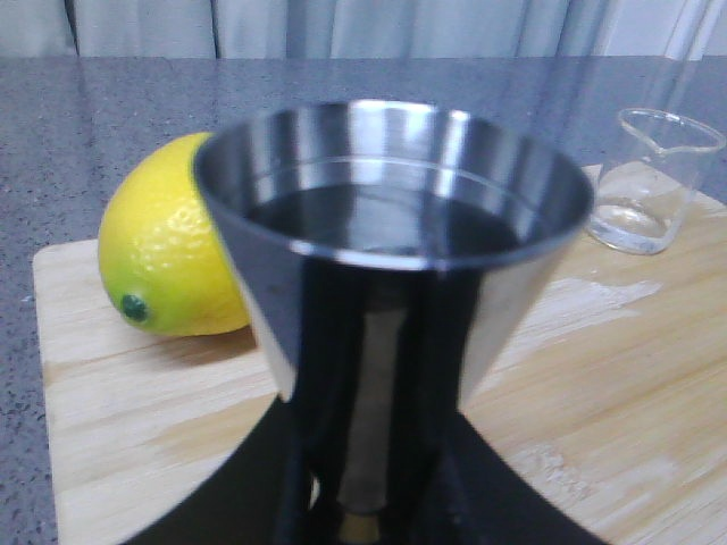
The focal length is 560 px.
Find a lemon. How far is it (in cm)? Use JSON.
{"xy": [167, 277], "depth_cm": 16.1}
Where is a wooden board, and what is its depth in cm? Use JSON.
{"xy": [602, 402], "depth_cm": 20.1}
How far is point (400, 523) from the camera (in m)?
0.090
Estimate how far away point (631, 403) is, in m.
0.202
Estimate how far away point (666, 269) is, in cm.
28.3
